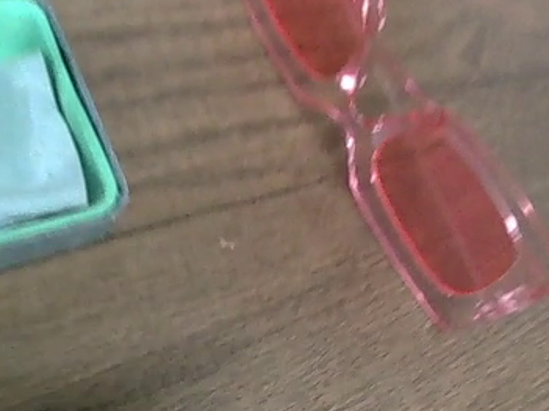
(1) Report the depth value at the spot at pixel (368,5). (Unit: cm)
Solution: 23.4 cm.
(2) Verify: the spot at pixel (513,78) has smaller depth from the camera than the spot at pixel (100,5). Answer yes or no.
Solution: No.
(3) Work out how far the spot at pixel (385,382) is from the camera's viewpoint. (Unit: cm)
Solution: 17.0 cm.
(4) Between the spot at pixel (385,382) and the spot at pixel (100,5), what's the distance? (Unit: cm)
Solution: 13.9 cm.
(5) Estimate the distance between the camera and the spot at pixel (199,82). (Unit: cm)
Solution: 19.0 cm.
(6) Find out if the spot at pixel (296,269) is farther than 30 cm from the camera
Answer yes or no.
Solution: No.
